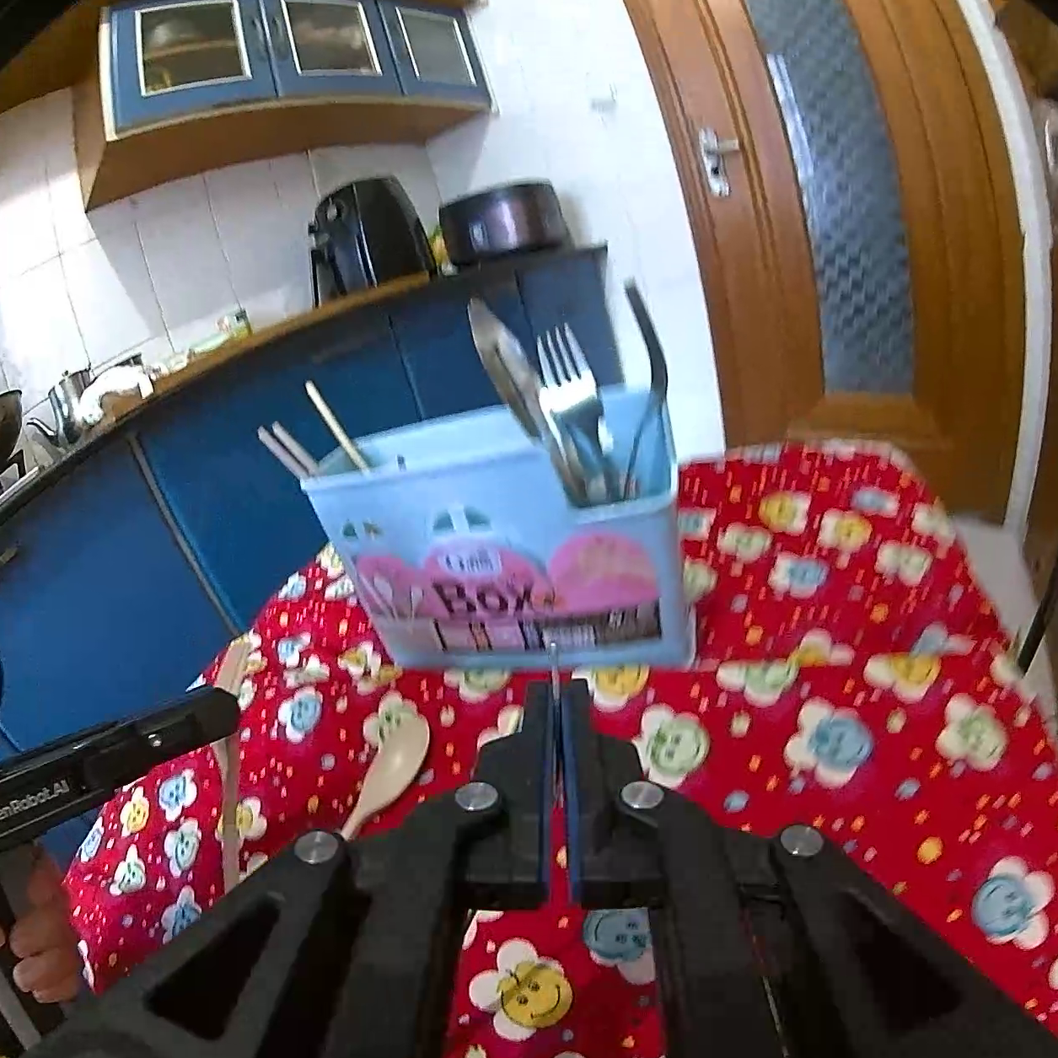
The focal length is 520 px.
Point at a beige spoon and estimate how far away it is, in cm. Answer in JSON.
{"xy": [397, 764], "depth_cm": 24.0}
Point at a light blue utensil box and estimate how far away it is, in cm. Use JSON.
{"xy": [472, 561], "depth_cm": 24.2}
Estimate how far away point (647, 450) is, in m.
0.251
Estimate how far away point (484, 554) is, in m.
0.238
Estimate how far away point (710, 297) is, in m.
1.170
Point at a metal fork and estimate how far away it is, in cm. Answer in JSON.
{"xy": [571, 398], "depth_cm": 25.4}
